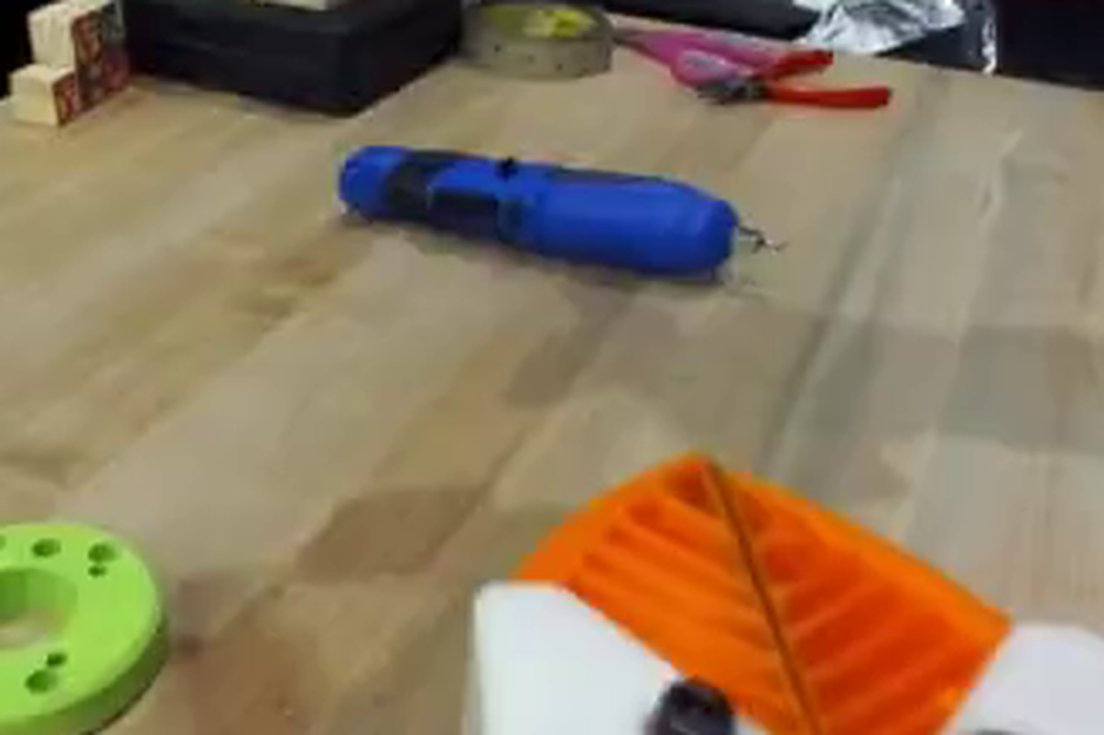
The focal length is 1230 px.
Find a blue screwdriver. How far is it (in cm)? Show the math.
Location: (536, 211)
Edge pixels: (336, 182), (738, 239)
Size in pixels = sqrt((738 - 336)^2 + (239 - 182)^2) = 406 px
Physical size: about 20.9 cm
Distance = focal length * physical size / size in pixels = 1230 * 20.9 / 406 = 63.3 cm
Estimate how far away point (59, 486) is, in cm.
46.5
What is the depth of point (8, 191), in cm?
68.6
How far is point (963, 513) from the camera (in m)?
0.464
